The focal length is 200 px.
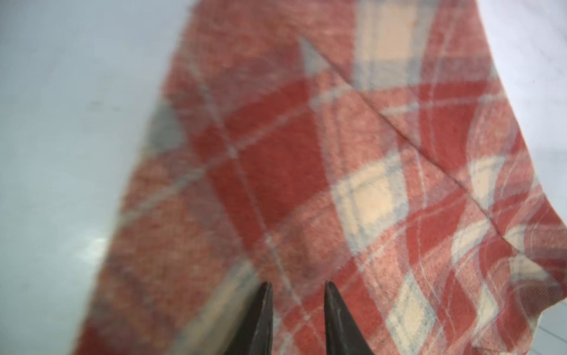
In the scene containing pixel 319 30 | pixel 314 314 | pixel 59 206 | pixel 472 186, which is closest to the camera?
pixel 59 206

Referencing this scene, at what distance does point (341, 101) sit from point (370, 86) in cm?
2.0

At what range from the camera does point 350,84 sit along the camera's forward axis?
0.316 feet

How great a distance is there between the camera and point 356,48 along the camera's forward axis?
94 millimetres

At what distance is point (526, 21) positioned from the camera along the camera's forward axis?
0.603ft

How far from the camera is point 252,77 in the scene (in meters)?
0.08

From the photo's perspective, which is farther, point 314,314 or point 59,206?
point 314,314

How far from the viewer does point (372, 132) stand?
0.10 m

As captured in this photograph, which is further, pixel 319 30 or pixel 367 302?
pixel 367 302

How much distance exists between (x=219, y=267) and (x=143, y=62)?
76mm

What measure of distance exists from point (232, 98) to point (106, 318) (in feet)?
0.29

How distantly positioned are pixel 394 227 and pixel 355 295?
0.152 feet

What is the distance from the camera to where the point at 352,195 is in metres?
0.11

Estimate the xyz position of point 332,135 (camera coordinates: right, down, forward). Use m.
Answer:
(0.020, -0.019, 0.096)

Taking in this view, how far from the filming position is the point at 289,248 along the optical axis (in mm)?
96

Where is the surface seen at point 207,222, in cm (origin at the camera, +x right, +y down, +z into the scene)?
(-3.3, 1.7, 7.9)

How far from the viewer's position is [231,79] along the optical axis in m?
0.07

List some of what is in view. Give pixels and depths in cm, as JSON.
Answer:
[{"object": "plaid cloth", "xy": [276, 168], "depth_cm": 8.7}]
